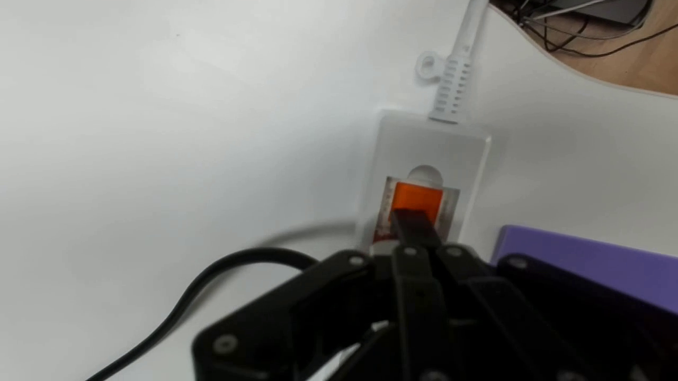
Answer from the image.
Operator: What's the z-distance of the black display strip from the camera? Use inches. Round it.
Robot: not in view
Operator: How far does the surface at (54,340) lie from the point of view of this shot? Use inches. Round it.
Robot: about 10 inches
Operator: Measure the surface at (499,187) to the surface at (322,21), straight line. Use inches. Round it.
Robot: about 5 inches
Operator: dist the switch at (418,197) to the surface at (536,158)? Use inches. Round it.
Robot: about 3 inches
